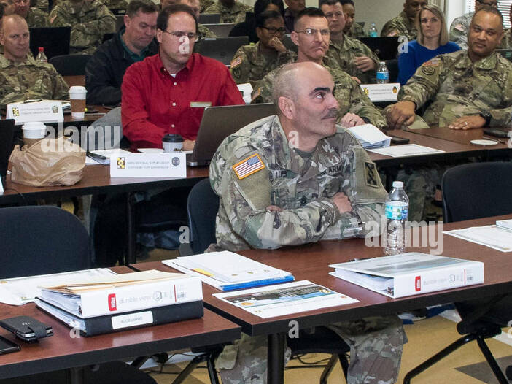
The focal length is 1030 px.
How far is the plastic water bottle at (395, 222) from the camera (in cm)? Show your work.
Edges: (398, 180), (393, 254)
Real size: about 24.0 cm
Size in pixels = sqrt((398 - 393)^2 + (254 - 180)^2) = 74 px
Depth = focal length * real size / size in pixels = 1030 * 24.0 / 74 = 334.1 cm
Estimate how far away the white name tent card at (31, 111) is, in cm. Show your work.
Edges: (6, 113), (63, 110)
Real size: about 28.6 cm
Size in pixels = sqrt((63 - 6)^2 + (113 - 110)^2) = 57 px
Depth = focal length * real size / size in pixels = 1030 * 28.6 / 57 = 516.8 cm
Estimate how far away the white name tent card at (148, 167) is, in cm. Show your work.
Edges: (109, 165), (186, 165)
Real size: about 32.1 cm
Size in pixels = 186 - 109 = 77 px
Depth = focal length * real size / size in pixels = 1030 * 32.1 / 77 = 429.4 cm
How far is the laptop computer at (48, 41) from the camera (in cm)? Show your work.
Edges: (29, 42), (69, 42)
Real size: about 30.8 cm
Size in pixels = 69 - 29 = 40 px
Depth = focal length * real size / size in pixels = 1030 * 30.8 / 40 = 793.1 cm
